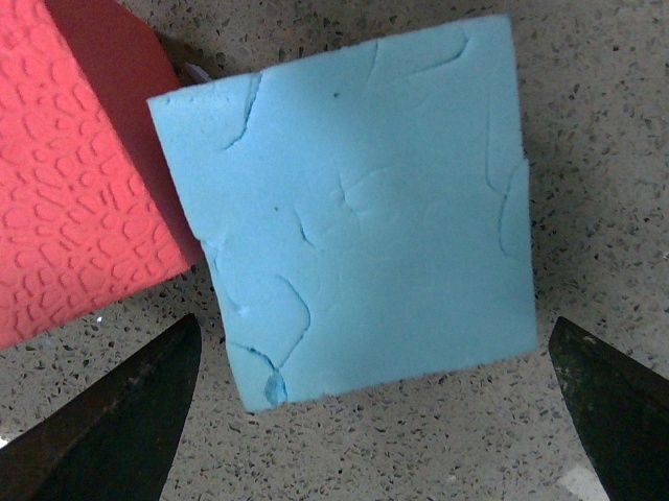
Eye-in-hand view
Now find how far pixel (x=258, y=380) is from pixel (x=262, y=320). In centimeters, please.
That's roughly 1.2 cm.
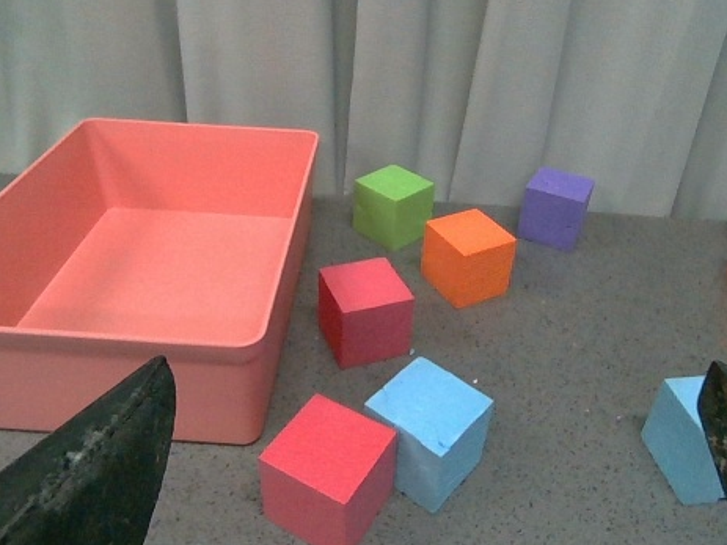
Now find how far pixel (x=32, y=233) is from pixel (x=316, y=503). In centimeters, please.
That's roughly 36.1 cm.
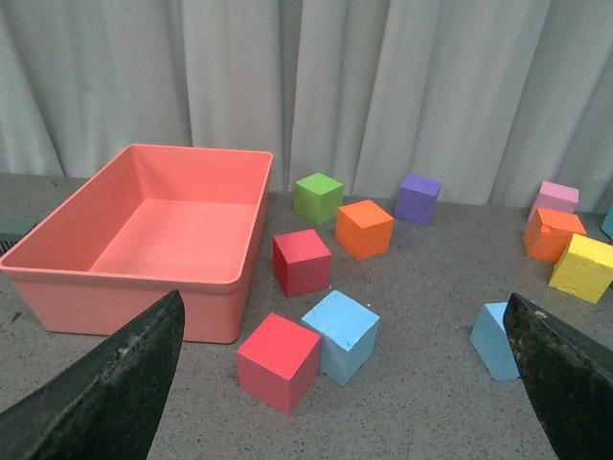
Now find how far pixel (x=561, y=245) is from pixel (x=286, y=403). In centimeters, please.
That's roughly 48.1 cm.
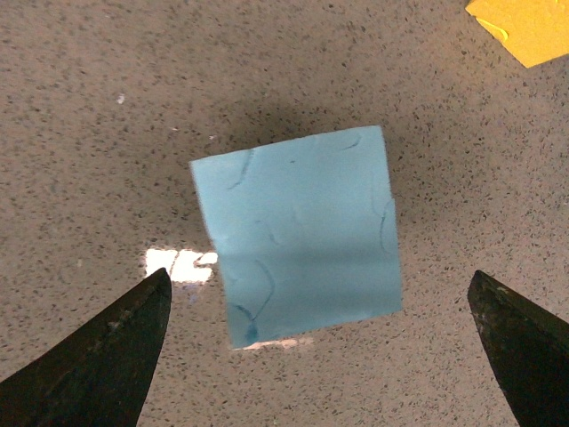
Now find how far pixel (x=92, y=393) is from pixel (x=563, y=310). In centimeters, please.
That's roughly 30.5 cm.
